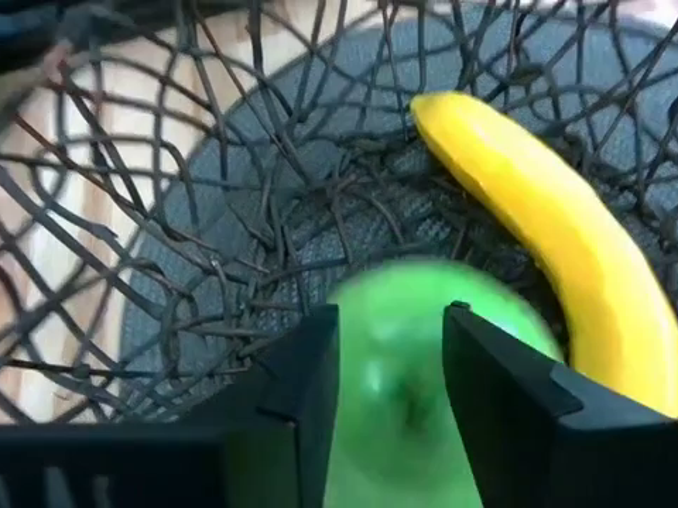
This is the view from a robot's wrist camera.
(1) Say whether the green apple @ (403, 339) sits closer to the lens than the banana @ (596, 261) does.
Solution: Yes.
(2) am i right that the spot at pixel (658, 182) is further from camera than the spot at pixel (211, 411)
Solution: Yes.
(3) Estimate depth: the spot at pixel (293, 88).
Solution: It's about 26.4 cm away.
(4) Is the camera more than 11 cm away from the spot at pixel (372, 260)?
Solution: Yes.
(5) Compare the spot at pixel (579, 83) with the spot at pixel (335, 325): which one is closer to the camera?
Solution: The spot at pixel (335, 325), by the look of it.
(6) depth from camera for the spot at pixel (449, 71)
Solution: 24.5 cm from the camera.
